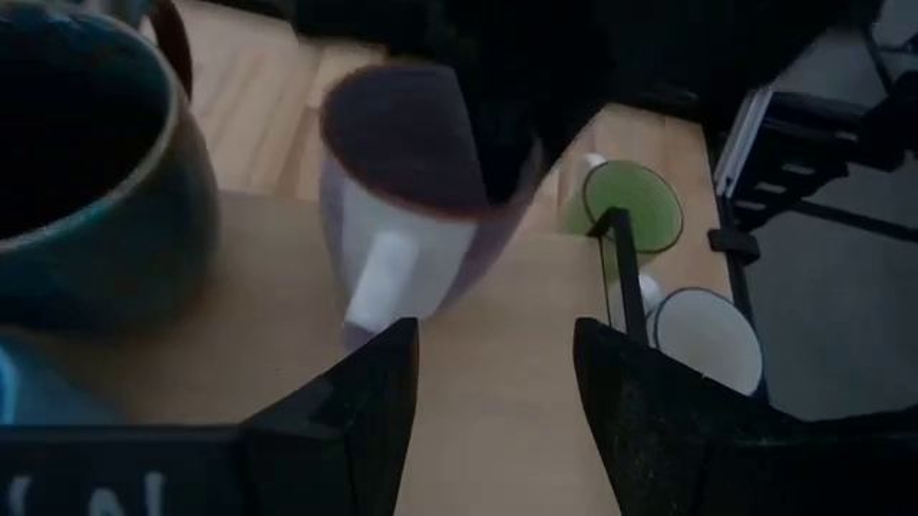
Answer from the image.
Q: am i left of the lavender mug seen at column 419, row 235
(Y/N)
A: N
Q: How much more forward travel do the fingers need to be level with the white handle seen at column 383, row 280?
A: Roughly 4.5 centimeters ahead of the tips.
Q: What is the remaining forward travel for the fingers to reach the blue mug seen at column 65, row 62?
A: 8.2 centimeters ahead.
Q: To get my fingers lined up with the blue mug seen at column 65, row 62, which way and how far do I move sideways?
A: 15.2 centimeters left or so.
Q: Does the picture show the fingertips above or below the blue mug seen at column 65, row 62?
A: The fingertips appear below the blue mug seen at column 65, row 62 in the picture.
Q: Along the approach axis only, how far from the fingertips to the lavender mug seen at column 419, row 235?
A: About 4.7 centimeters along the axis.
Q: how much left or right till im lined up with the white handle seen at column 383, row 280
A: Around 3.6 centimeters left.
